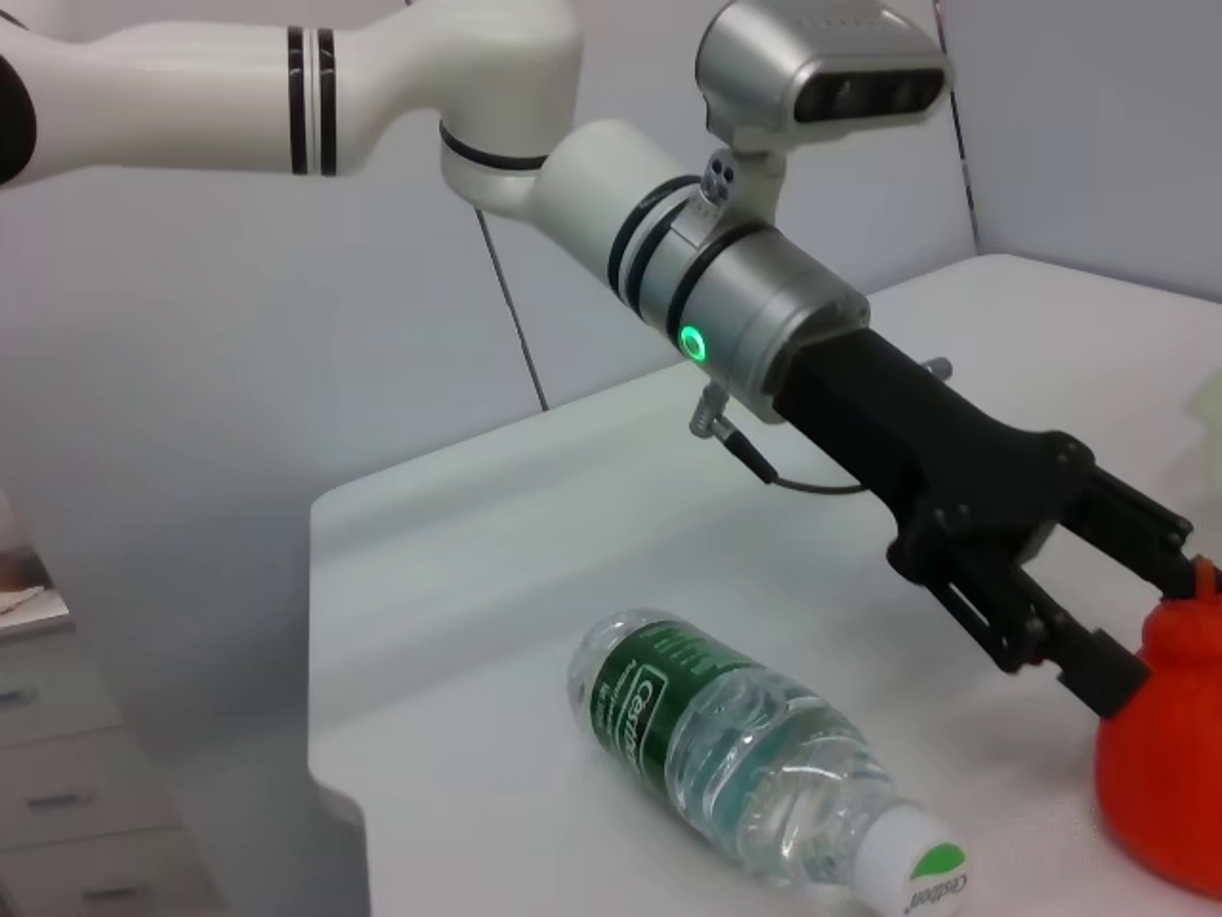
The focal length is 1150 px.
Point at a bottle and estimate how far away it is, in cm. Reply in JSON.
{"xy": [764, 755], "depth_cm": 37.2}
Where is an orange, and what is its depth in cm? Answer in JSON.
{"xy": [1175, 767], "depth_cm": 33.2}
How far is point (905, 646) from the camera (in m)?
0.501
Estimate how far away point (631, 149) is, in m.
0.460
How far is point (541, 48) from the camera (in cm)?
44.4
